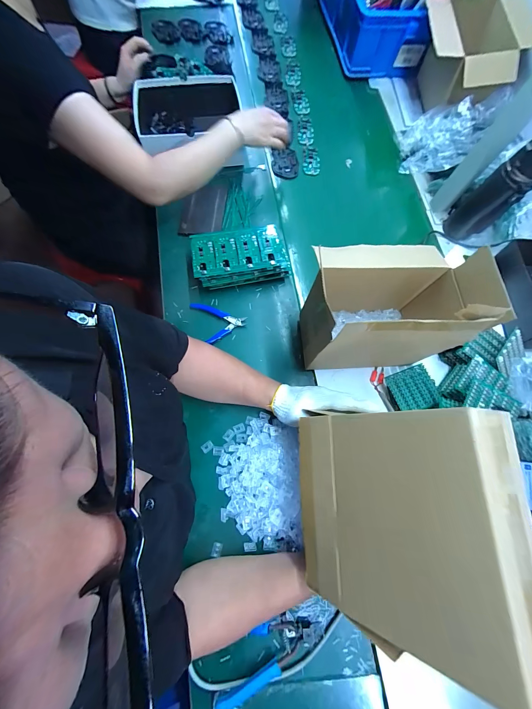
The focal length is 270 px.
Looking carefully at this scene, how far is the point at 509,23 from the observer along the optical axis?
0.722 m

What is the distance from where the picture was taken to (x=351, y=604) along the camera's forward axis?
0.993ft

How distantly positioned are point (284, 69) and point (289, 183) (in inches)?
15.98

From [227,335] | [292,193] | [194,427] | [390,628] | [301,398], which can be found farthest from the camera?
[292,193]

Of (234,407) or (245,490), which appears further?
(234,407)

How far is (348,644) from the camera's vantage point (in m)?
0.437

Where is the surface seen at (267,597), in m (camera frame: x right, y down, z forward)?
(0.003, 0.347, 0.381)

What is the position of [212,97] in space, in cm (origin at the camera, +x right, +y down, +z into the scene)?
(-13.5, -64.6, 67.1)

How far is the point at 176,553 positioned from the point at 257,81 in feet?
3.785

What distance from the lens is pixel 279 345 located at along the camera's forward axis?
1.879 ft

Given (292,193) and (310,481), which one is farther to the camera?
(292,193)

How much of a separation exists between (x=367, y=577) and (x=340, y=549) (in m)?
0.039

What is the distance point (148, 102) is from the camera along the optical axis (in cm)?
66.8

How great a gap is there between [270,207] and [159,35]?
0.653 meters

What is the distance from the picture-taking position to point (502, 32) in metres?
0.740

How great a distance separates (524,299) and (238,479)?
0.767 m

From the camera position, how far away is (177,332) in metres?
0.470

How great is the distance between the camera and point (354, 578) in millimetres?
315

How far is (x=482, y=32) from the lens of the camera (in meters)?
0.745

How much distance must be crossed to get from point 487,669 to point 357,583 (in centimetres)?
11.8

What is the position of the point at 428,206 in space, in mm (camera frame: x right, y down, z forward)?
(433, -394, 710)

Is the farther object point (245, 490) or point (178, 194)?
point (178, 194)

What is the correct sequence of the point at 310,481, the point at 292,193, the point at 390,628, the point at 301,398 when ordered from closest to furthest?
the point at 390,628, the point at 310,481, the point at 301,398, the point at 292,193
